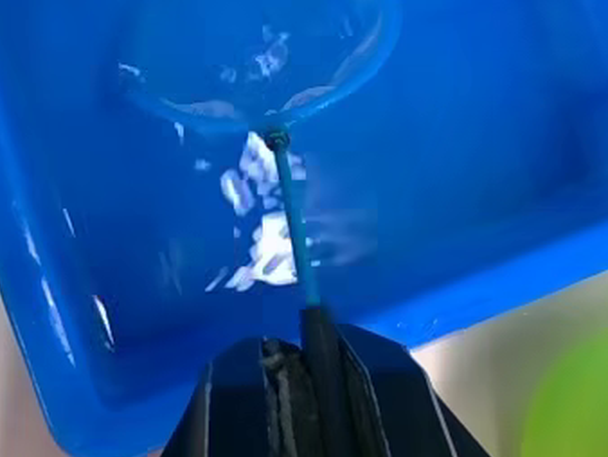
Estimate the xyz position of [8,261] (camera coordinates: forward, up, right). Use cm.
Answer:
(12.1, -0.6, -5.2)

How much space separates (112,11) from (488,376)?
0.151 meters

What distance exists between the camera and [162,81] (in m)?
0.184

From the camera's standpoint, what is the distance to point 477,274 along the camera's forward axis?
161mm

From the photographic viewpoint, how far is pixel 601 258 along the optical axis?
0.564ft

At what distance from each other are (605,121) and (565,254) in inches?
3.29

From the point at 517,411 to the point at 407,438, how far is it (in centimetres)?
17.2

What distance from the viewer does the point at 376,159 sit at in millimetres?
206

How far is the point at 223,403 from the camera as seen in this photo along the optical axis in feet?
0.229

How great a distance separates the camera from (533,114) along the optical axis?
229 mm

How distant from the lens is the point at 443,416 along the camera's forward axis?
0.068 m

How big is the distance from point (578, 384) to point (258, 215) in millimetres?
106

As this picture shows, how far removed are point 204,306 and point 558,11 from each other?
0.476 feet

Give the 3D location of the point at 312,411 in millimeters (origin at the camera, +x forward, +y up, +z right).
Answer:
(72, -19, 1)

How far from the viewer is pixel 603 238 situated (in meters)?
0.173

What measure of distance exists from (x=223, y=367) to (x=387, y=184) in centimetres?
13.7

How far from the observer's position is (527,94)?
228mm

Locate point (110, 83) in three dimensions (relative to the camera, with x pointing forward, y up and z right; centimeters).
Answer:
(18.1, 3.7, -4.9)
